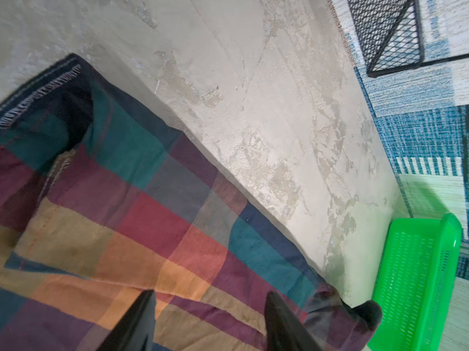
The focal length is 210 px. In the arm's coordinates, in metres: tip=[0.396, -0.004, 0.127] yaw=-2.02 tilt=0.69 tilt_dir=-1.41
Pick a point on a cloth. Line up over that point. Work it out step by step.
Cloth: pixel (78, 207)
Going straight down, the gripper lands at: (138, 236)
Error right in the image ≈ -0.041 m
Error up in the image ≈ 0.028 m
Image right, in the arm's axes = (cos(yaw), sin(yaw)) = (cos(-2.02), sin(-2.02)) = (-0.434, -0.901)
Image up, in the arm's axes = (-sin(yaw), cos(yaw)) = (0.901, -0.434)
Move = error right × image right + error up × image up = -0.041 × (-0.434, -0.901) + 0.028 × (0.901, -0.434) = (0.043, 0.025) m
Target = tip + move = (0.396, -0.004) + (0.043, 0.025) = (0.439, 0.021) m
Distance to move = √(0.043² + 0.025²) = 0.050 m
Lined up to begin with (within 0.02 m)? 0.050 ≥ 0.02, so no
